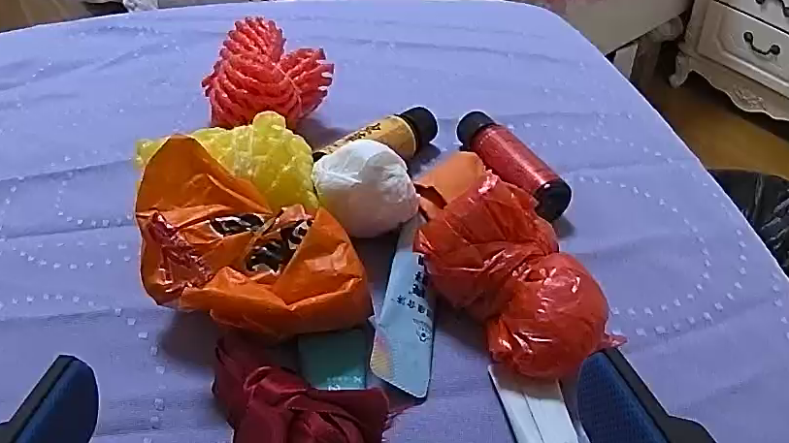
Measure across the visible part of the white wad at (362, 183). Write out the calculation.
Real span ≈ 3.8 cm
Endpoints: (348, 144), (382, 234)
Span in the image = sqrt((382 - 348)^2 + (234 - 144)^2) = 96 px
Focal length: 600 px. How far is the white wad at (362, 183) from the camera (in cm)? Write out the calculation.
Distance = focal length * real span / span in the image = 600 * 3.8 / 96 = 23.8 cm
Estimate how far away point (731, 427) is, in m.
0.169
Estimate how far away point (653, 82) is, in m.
1.690
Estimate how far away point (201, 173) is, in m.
0.210
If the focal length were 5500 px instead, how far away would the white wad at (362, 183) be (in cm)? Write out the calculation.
Distance = focal length * real span / span in the image = 5500 * 3.8 / 96 = 217.7 cm
